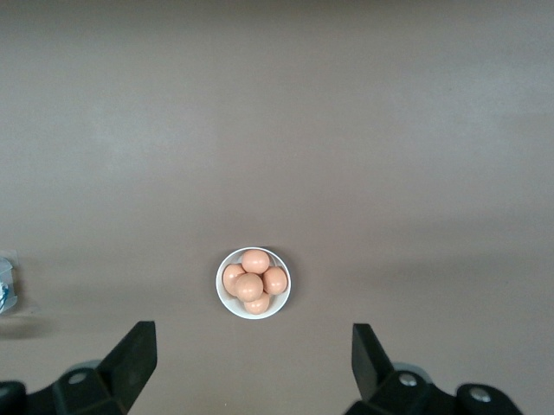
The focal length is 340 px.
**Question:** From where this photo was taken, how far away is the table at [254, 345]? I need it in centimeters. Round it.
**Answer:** 59 centimetres

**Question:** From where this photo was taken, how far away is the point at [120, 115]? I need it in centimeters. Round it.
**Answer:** 54 centimetres

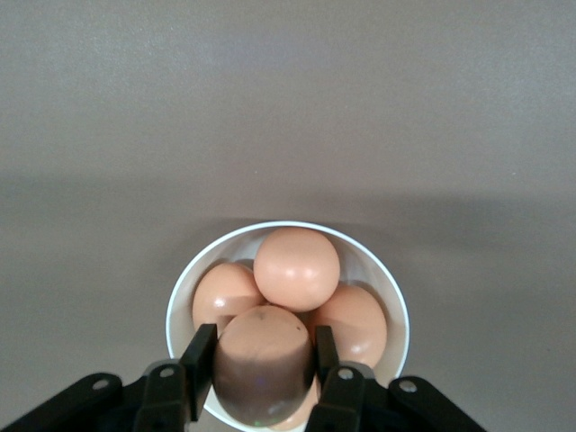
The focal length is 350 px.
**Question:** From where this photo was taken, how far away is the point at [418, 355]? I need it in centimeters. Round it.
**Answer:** 22 centimetres

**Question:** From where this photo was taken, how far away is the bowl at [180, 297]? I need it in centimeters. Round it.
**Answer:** 17 centimetres

